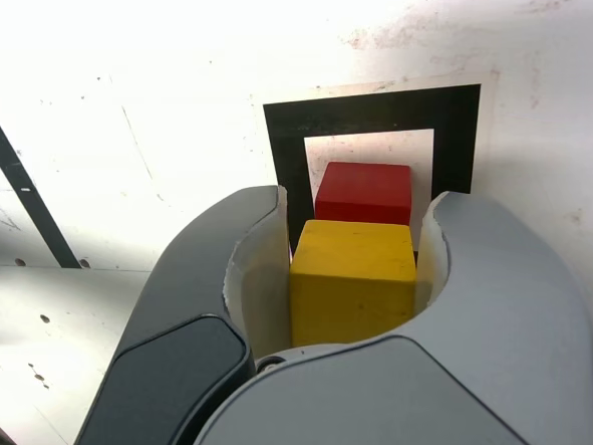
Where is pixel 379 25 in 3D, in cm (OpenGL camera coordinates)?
(3.4, 8.1, -16.2)

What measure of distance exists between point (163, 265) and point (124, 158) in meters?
0.17

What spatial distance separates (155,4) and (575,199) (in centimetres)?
21.4

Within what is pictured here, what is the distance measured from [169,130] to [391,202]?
0.410 feet

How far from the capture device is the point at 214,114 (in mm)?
200

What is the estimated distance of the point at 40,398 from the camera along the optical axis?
44.3 cm

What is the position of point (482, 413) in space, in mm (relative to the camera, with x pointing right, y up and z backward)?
(24, -25, -51)

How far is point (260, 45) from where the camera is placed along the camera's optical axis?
0.18 meters

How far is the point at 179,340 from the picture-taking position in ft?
0.23

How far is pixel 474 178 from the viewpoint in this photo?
0.622 ft

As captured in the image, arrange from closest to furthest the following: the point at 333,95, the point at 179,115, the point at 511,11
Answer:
the point at 511,11
the point at 333,95
the point at 179,115

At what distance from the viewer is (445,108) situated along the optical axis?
0.17m

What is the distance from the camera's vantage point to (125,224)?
0.26m

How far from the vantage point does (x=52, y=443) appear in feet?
1.70

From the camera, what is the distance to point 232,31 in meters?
0.18

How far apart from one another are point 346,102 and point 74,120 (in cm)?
15.5

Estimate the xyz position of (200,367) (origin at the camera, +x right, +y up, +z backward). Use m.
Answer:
(-0.016, -0.024, -0.065)

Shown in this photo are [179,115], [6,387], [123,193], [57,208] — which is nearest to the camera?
[179,115]

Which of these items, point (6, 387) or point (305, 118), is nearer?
point (305, 118)

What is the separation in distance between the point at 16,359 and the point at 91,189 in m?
0.28

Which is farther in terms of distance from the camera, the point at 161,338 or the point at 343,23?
the point at 343,23

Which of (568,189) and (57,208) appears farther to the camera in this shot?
(57,208)

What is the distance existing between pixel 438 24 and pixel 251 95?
0.286 feet
